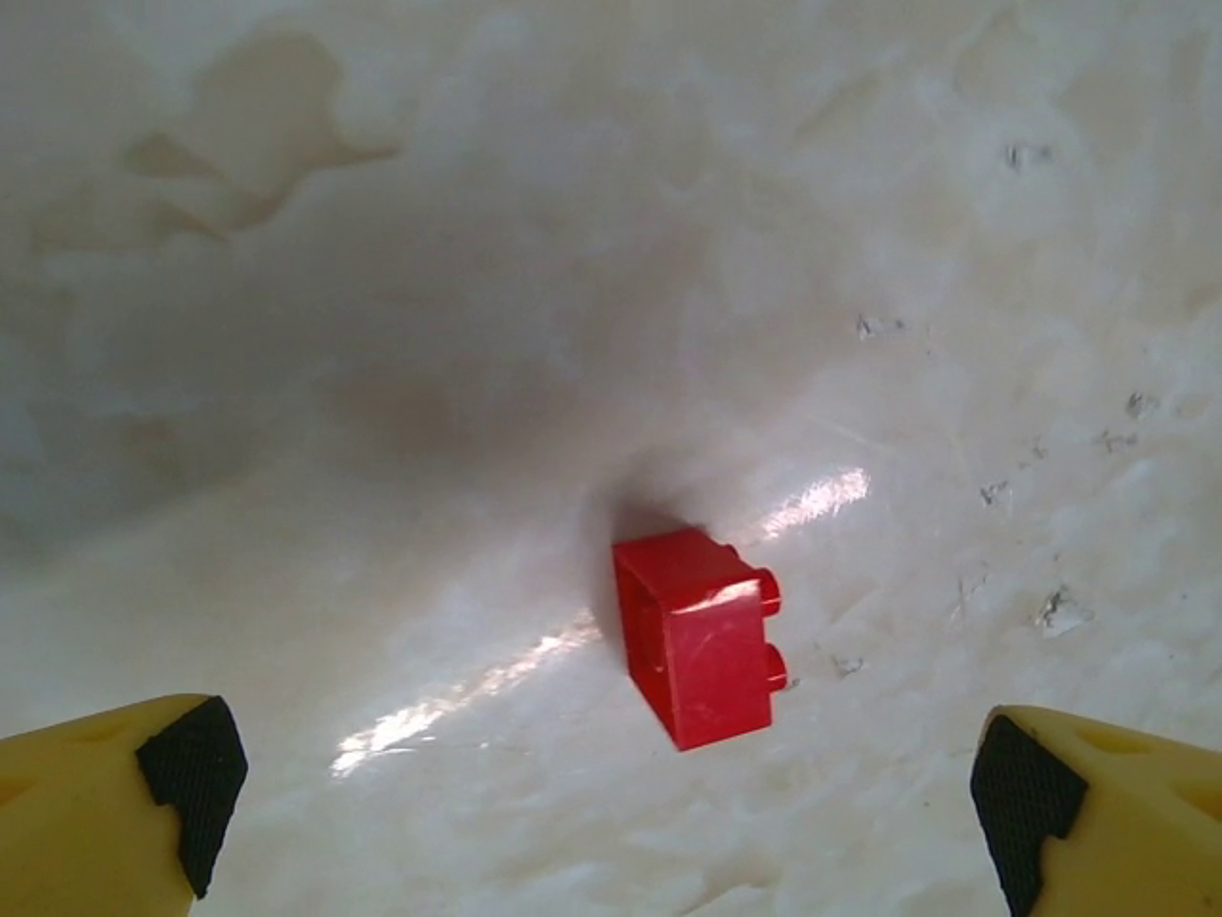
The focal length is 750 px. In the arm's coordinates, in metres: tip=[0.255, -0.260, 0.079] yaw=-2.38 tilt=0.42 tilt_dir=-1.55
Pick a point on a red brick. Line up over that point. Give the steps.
Red brick: at (697, 639)
Spot straight below the gripper: (513, 584)
Gap right in the picture ≈ 0.028 m
Gap up in the picture ≈ -0.003 m
Picture right, in the arm's axes = (cos(yaw), sin(yaw)) = (cos(-2.38), sin(-2.38)) = (-0.724, -0.690)
Picture up, in the arm's axes = (-sin(yaw), cos(yaw)) = (0.690, -0.724)
Move = gap right × picture right + gap up × picture up = 0.028 × (-0.724, -0.690) + (-0.003) × (0.690, -0.724) = (-0.022, -0.017) m
Goal = tip + move = (0.255, -0.260) + (-0.022, -0.017) = (0.233, -0.277) m
Length of the move = √((-0.022)² + (-0.017)²) = 0.028 m
Lined up already (within 0.02 m)? 0.028 ≥ 0.02, so no
